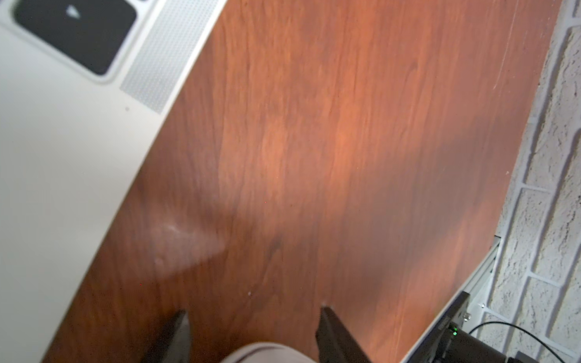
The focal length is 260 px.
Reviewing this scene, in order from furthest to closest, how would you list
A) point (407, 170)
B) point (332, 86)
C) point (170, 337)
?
point (407, 170)
point (332, 86)
point (170, 337)

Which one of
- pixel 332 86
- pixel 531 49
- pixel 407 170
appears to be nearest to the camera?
pixel 332 86

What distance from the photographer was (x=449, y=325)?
0.40 meters

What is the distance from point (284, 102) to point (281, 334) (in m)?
0.11

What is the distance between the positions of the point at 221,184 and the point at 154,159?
0.03 metres

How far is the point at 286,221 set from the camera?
119 millimetres

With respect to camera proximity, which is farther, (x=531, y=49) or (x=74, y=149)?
(x=531, y=49)

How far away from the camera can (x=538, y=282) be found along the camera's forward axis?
23.08 inches

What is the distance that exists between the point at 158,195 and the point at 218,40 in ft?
0.16

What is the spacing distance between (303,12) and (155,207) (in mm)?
84

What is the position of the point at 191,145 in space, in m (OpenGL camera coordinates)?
(-0.031, 0.011, -0.077)

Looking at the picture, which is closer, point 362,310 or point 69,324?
point 69,324

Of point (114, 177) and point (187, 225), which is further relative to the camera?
point (187, 225)

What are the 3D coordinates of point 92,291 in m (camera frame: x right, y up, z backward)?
(-0.056, -0.029, -0.068)

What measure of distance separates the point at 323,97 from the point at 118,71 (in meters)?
0.08

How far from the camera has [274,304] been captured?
0.419 feet

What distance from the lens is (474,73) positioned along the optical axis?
0.25 meters

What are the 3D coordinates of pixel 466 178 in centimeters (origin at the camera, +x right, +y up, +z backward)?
(18.8, 0.4, -31.2)

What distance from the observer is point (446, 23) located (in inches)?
7.30

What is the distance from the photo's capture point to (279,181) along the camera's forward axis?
0.11m

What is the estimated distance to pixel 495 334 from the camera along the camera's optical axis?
2.144ft

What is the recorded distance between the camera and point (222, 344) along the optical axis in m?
0.11

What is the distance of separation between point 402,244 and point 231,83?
19.5 cm
